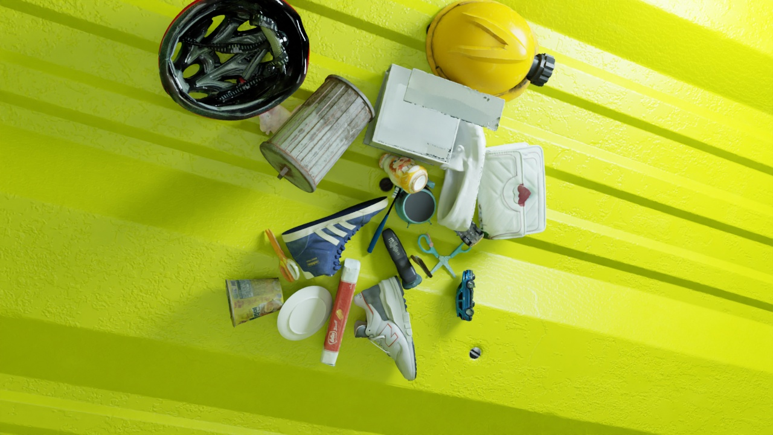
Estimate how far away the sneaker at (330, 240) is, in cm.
115.8
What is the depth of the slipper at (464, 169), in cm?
116.4
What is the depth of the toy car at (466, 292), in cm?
126.4
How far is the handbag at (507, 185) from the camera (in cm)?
120.7
